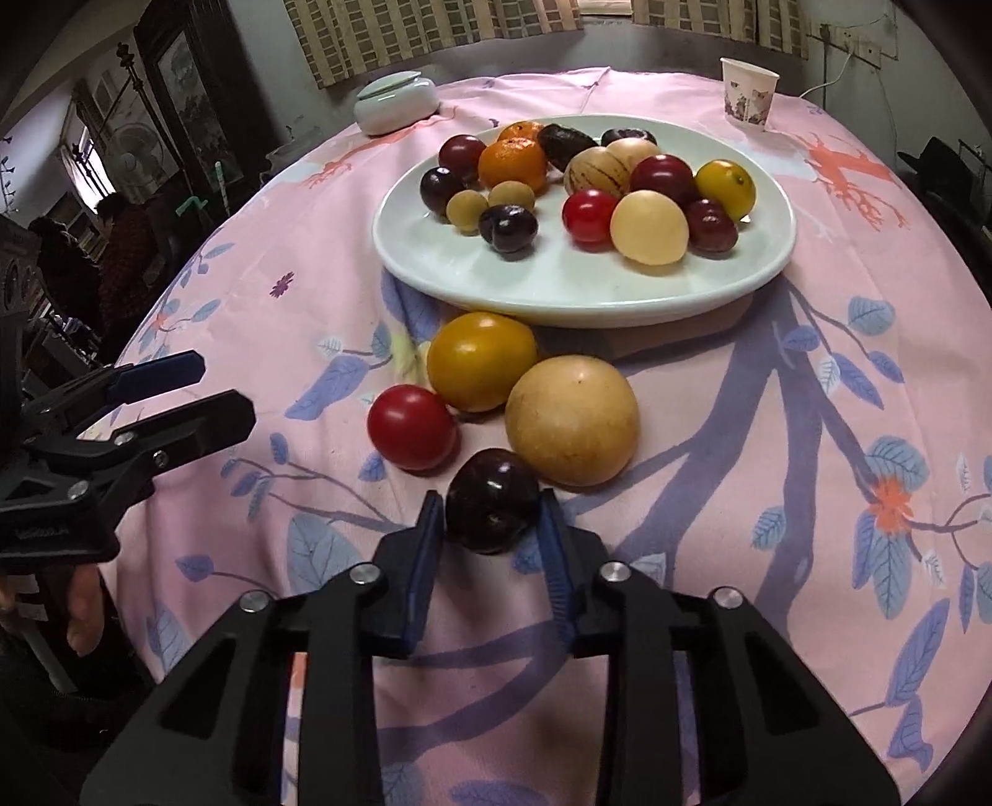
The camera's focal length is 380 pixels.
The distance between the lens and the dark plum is eleven centimetres.
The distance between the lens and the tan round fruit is eleven centimetres.
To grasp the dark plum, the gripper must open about three centimetres.
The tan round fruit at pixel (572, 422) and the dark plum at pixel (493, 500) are three centimetres apart.
